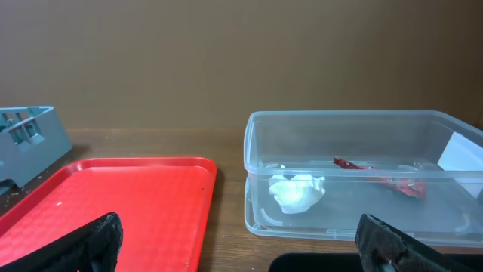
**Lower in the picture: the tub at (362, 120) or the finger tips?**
the finger tips

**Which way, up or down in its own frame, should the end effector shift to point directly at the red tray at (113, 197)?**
down

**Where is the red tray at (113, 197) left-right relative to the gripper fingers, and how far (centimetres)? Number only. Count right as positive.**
-20.8

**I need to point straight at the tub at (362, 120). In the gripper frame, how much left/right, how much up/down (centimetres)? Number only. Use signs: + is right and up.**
(21.0, -8.0)

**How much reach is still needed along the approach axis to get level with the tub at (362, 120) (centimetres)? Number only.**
32.3

